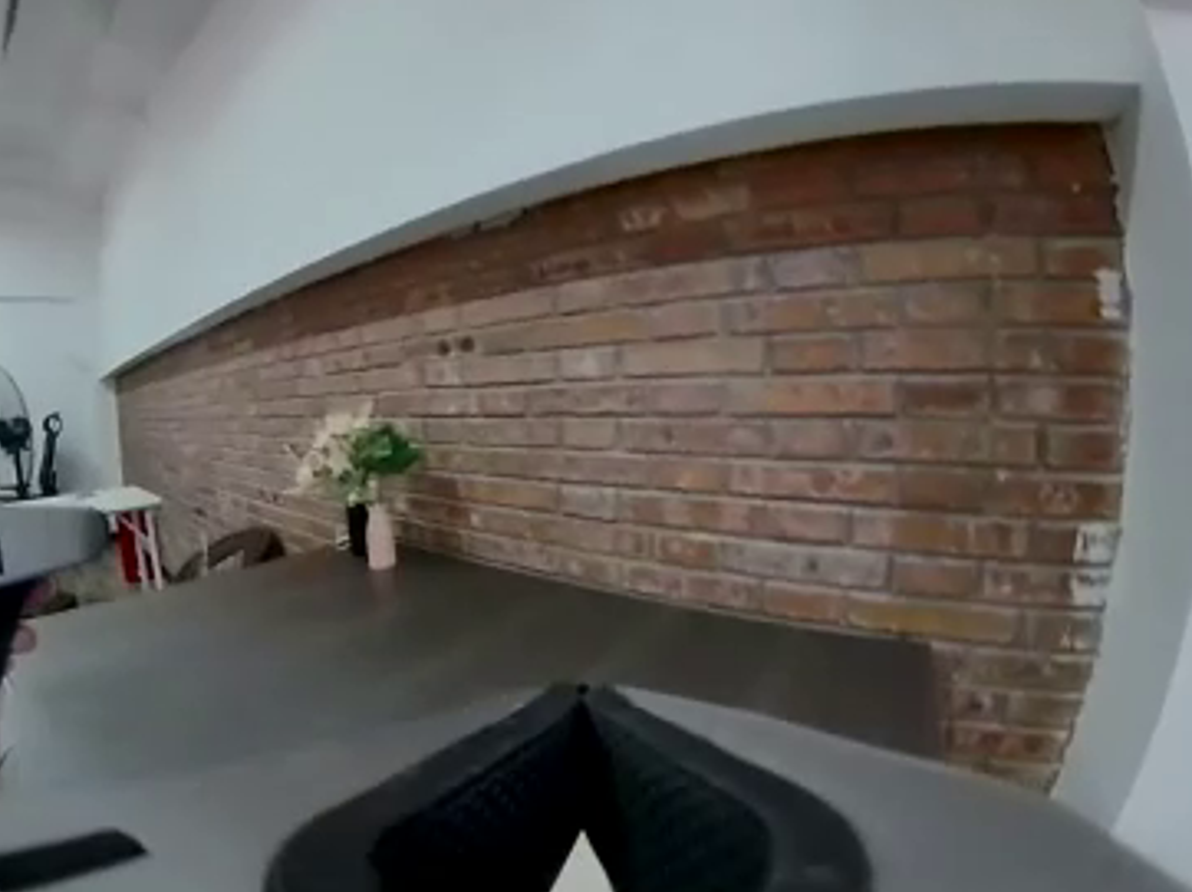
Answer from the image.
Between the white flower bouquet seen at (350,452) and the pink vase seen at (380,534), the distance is 18.7 cm.
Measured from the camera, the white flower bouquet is 88.9 cm away.
